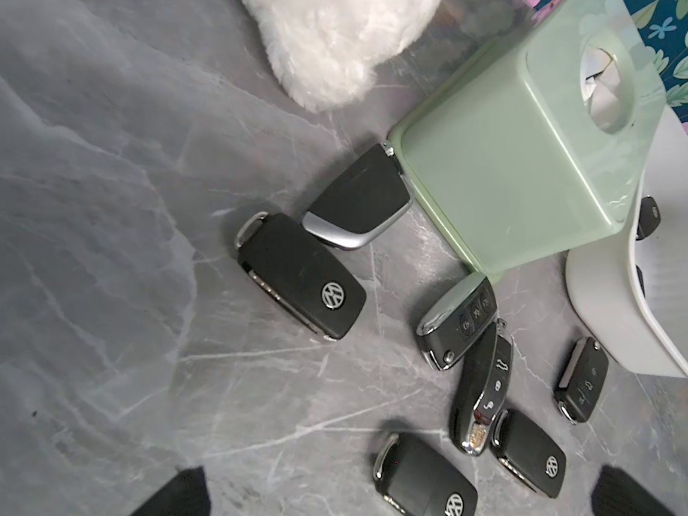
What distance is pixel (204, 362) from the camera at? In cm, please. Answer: Maybe 18.5 cm.
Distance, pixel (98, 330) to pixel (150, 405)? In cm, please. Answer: They're about 3.4 cm apart.
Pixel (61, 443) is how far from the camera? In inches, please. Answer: I'd say 6.3 in.
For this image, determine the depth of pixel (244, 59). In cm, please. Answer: The depth is 22.5 cm.
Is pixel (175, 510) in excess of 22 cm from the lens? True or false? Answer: false
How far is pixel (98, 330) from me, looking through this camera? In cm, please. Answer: Approximately 17.2 cm.
